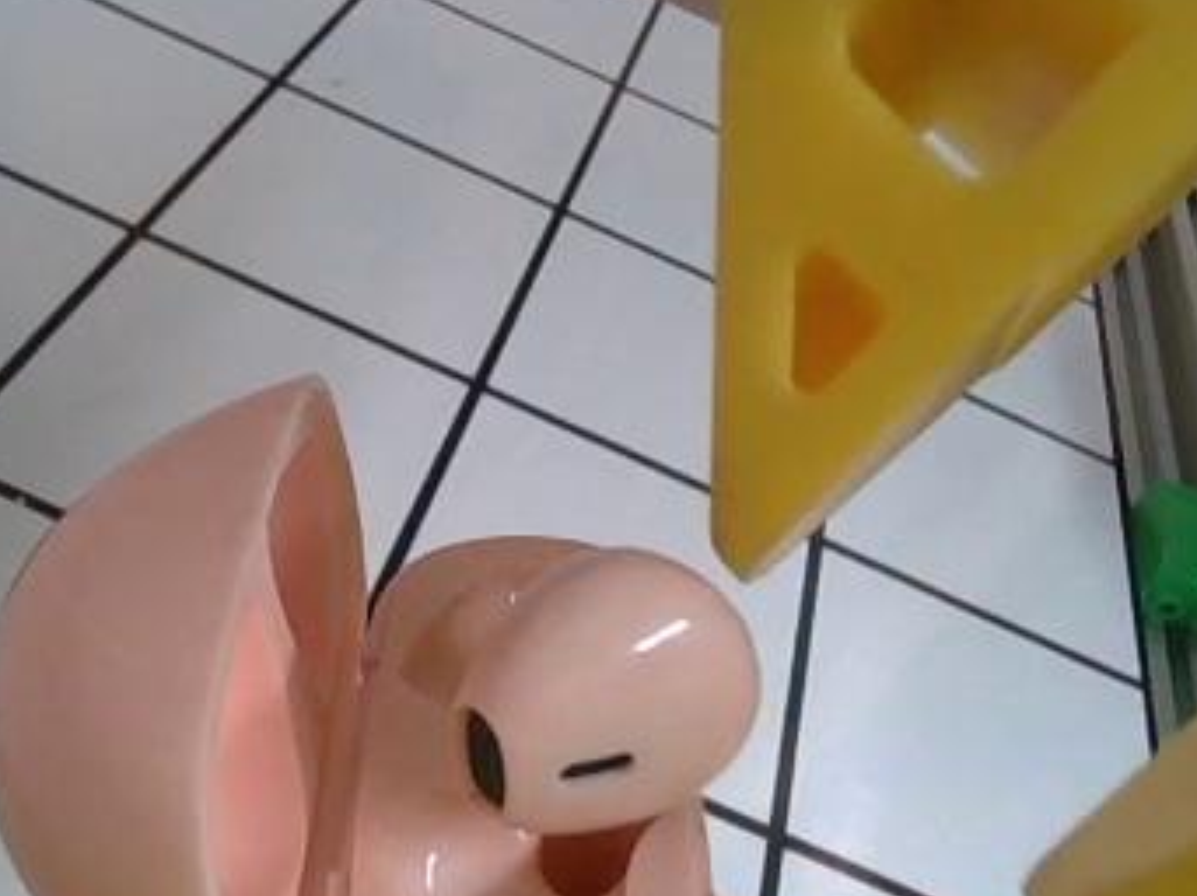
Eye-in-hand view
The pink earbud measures 1.6 cm across.
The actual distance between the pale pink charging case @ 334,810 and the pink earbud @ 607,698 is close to 2.0 cm.
